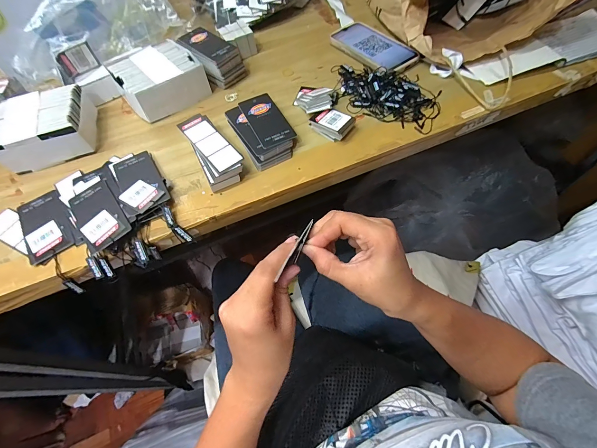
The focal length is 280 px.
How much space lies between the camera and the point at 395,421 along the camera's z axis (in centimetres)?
27.0

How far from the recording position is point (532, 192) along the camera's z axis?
0.875m

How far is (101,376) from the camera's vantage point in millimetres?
643

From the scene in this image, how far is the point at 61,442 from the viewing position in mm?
977

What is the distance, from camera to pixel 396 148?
38.9 cm

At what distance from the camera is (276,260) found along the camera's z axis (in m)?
0.212

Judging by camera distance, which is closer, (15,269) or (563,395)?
(563,395)

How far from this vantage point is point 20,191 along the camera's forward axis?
39.4cm

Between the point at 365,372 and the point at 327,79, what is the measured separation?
1.434ft

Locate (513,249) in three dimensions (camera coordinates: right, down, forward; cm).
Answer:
(47.2, 5.7, 62.1)

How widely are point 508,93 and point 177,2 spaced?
1.911 feet

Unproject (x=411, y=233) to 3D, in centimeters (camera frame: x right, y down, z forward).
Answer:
(37.3, 3.2, 93.7)

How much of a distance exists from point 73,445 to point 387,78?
57.19 inches

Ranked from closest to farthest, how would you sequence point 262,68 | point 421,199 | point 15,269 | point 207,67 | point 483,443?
point 483,443, point 15,269, point 207,67, point 262,68, point 421,199

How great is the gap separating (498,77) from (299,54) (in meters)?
0.332

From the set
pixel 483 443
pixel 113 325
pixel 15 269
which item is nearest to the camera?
pixel 483 443

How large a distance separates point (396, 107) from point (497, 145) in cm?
61.2

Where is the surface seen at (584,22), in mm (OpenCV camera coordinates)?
(494, -347, 488)

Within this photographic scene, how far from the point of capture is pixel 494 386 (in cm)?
27.9

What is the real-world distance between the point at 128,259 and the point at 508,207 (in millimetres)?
1013

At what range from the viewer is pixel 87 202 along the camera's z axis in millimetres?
358

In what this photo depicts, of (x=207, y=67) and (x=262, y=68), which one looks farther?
(x=262, y=68)

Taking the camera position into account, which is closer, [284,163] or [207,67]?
[284,163]
